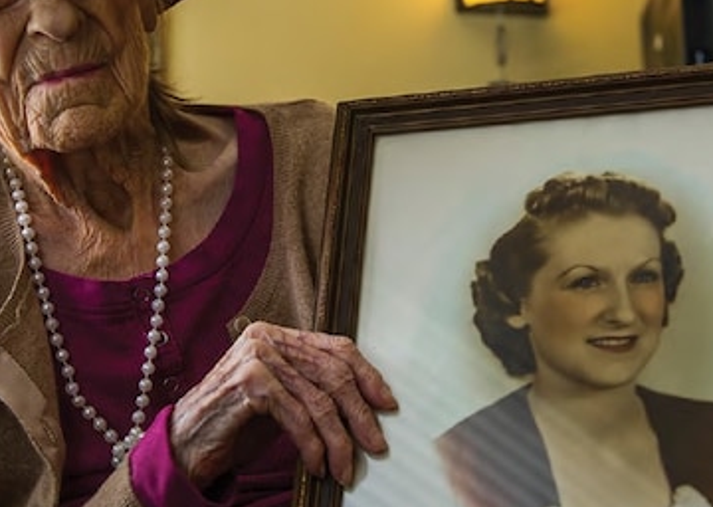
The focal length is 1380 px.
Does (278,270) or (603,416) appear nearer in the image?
(603,416)

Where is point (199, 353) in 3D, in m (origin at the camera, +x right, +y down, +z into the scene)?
(-0.14, 0.09, 1.26)

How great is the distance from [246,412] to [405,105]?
0.27 metres

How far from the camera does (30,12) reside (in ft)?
3.90

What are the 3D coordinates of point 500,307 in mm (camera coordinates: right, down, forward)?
(101, 38, 969)

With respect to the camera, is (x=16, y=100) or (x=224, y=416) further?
(x=16, y=100)

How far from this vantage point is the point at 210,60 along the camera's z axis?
3.07 meters

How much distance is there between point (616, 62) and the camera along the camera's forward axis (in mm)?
3300

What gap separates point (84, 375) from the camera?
1.25 m

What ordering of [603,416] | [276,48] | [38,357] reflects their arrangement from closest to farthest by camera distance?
1. [603,416]
2. [38,357]
3. [276,48]

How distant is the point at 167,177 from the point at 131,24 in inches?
6.2

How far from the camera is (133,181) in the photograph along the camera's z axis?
4.37 ft

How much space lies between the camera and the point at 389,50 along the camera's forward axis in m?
3.21

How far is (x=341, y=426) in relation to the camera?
3.11 feet

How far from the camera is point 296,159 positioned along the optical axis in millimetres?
1339

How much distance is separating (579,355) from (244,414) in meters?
0.24

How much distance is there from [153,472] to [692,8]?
1.81 meters

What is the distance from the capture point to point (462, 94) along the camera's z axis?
1.04 metres

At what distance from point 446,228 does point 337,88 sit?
221 cm

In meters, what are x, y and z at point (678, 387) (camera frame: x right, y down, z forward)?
(0.21, 0.09, 0.90)

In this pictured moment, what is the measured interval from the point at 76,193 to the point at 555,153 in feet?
1.68

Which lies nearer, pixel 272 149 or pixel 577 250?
pixel 577 250

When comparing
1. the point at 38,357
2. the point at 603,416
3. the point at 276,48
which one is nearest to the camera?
the point at 603,416
